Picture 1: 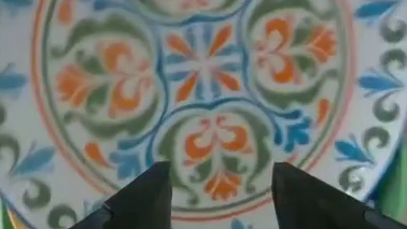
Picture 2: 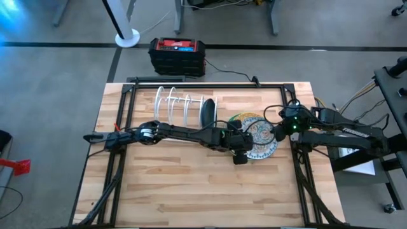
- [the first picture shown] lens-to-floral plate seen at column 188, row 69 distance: 17 centimetres.
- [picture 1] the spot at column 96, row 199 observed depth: 16 centimetres.
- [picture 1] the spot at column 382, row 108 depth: 18 centimetres.
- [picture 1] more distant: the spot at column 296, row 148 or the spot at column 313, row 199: The spot at column 296, row 148.
